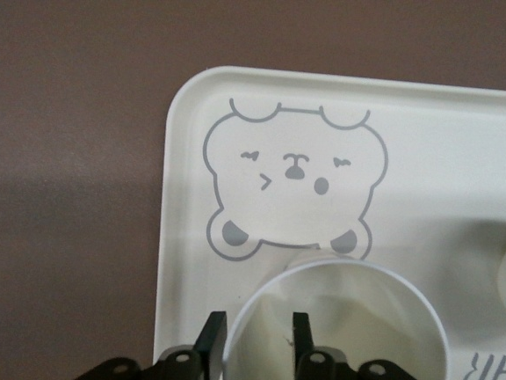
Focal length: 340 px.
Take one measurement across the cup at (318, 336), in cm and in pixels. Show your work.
Physical span ≈ 8.2 cm
Edges: (224, 351), (438, 317)
Span in the image = √((438 - 224)² + (351 - 317)²) = 217 px
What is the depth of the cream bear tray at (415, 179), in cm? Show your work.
Physical span ≈ 19.4 cm
Edges: (162, 227), (500, 257)
Span in the image = √((500 - 162)² + (257 - 227)²) = 339 px
Depth = focal length × physical span / span in the image = 340 × 19.4 / 339 = 19.5 cm
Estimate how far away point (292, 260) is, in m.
0.192
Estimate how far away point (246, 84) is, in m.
0.186
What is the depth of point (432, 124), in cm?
19.2
